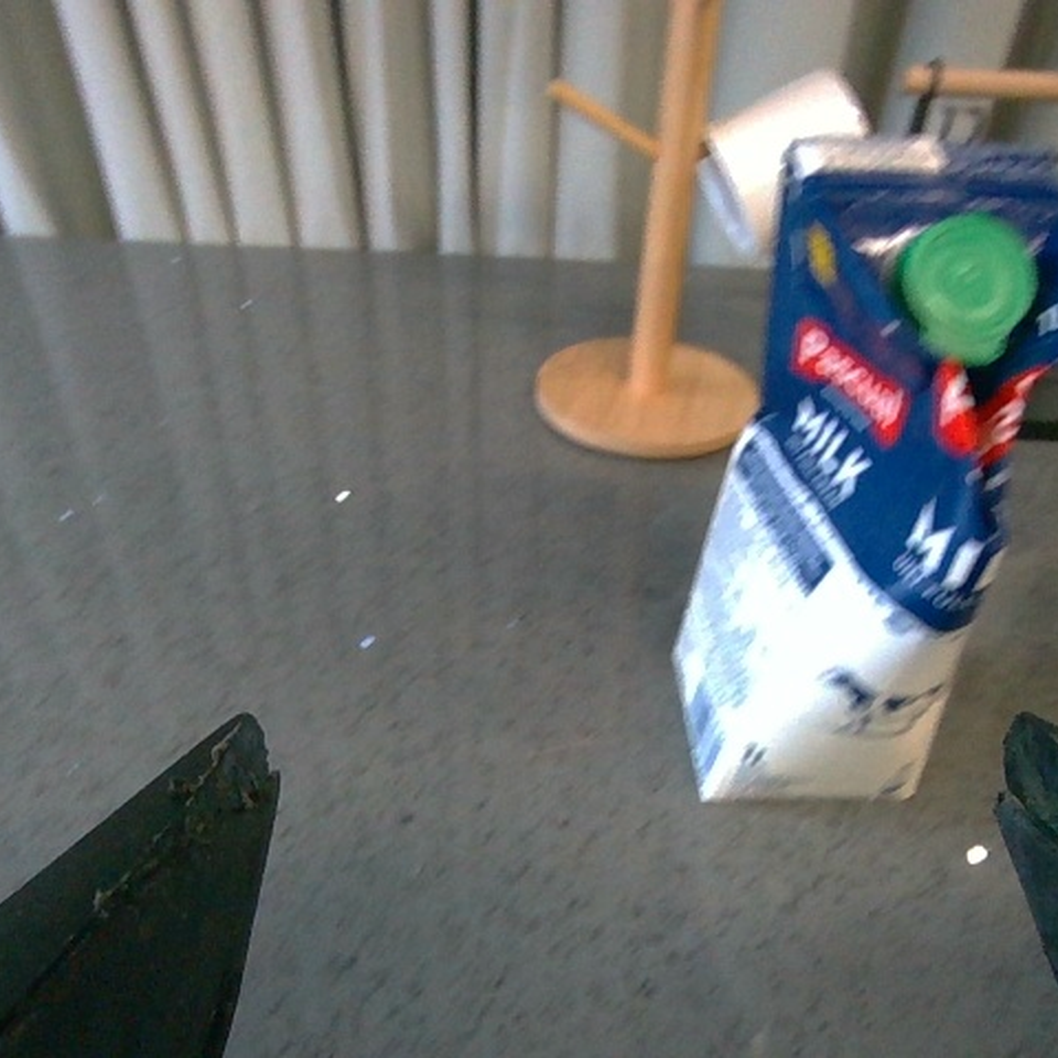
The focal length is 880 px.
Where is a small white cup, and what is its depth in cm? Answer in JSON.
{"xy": [741, 175], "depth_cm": 40.4}
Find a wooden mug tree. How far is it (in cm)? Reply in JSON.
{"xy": [642, 395], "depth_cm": 49.4}
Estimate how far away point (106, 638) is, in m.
0.345
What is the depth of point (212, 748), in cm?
8.8
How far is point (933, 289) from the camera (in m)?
0.196
